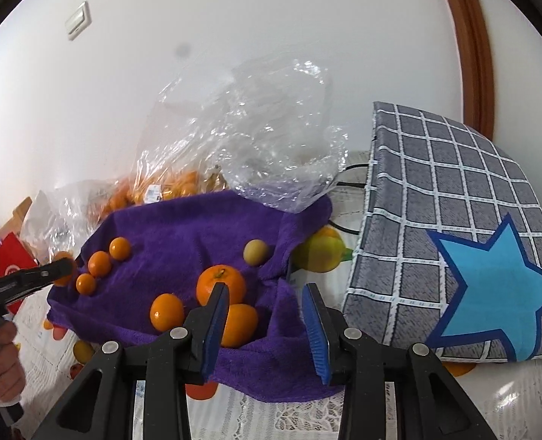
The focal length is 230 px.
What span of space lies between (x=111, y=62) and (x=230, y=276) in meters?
0.535

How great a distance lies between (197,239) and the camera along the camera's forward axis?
0.925 feet

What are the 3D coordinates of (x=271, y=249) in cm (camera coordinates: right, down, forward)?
(0.0, 2.9, 22.8)

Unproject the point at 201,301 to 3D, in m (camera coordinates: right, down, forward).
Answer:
(-0.058, 0.067, 0.179)

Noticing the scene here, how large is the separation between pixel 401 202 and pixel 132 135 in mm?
541

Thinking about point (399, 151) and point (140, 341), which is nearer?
point (140, 341)

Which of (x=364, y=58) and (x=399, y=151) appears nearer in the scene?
(x=399, y=151)

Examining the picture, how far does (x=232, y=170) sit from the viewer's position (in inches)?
12.28

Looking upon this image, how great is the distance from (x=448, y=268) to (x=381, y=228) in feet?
0.239

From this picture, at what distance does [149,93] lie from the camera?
15.29 inches

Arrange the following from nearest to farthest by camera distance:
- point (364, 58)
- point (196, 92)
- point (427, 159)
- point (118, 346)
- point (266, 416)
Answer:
point (118, 346), point (266, 416), point (427, 159), point (364, 58), point (196, 92)

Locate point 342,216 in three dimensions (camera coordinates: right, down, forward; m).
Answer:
(0.084, -0.005, 0.263)

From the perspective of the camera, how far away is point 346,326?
83mm

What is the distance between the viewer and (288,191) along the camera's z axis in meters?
0.251

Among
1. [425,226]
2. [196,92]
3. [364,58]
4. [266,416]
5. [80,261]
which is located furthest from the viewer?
[196,92]

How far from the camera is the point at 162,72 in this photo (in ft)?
1.188

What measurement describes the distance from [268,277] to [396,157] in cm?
18.8

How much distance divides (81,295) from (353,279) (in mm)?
340

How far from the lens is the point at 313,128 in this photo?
0.239m

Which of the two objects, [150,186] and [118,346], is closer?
[118,346]

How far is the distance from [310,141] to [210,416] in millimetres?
281

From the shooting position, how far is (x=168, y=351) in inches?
2.47

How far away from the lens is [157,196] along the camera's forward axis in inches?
15.22
